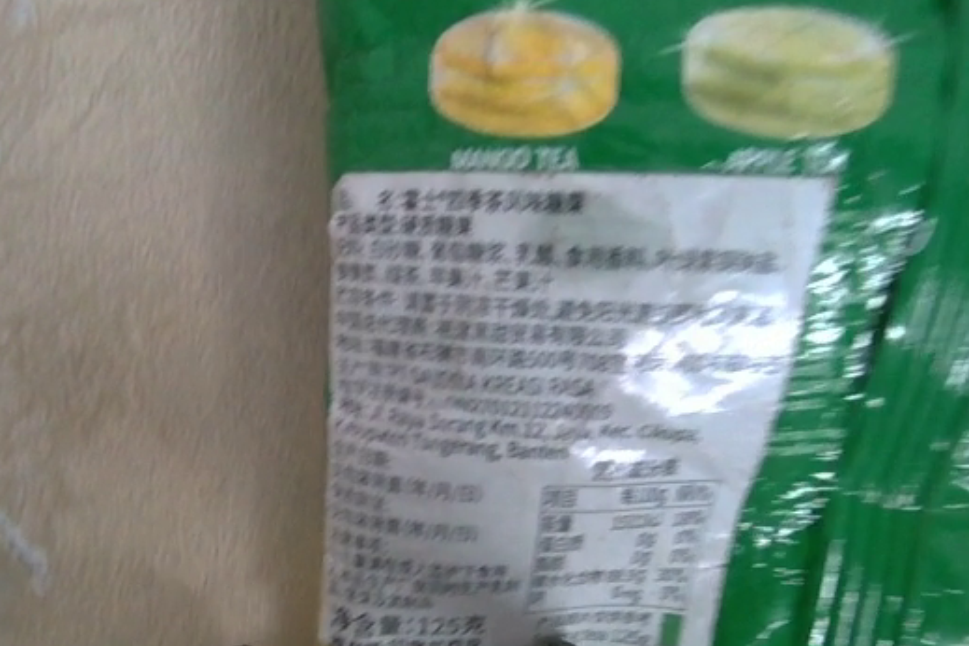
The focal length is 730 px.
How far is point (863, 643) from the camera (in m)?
0.094
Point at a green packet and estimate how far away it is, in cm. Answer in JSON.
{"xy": [628, 219], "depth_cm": 8.1}
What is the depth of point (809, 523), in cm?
9.1
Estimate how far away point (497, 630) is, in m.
0.089
